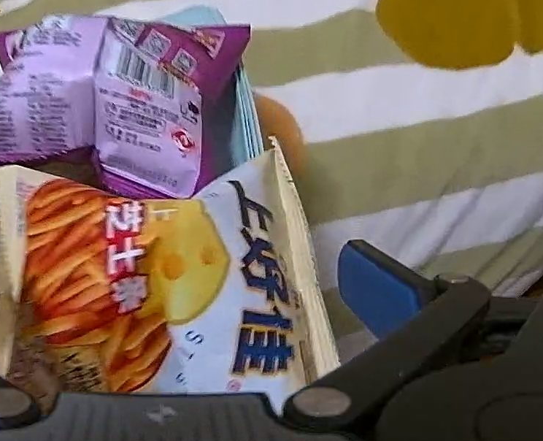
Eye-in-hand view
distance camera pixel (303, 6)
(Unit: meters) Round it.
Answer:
0.54 meters
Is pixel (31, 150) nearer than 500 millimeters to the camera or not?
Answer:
yes
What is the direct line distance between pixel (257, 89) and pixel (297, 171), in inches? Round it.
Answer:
4 inches
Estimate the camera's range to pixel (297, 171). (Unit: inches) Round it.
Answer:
19 inches
